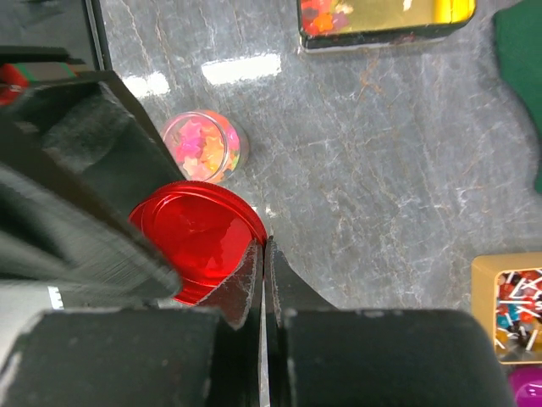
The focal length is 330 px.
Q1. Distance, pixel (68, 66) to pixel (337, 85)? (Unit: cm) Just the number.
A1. 31.4

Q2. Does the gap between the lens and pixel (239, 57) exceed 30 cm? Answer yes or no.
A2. yes

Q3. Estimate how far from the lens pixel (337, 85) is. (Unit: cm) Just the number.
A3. 38.7

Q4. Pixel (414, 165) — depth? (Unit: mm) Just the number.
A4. 397

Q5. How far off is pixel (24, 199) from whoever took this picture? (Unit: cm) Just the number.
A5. 9.7

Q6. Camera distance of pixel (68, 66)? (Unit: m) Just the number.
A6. 0.131

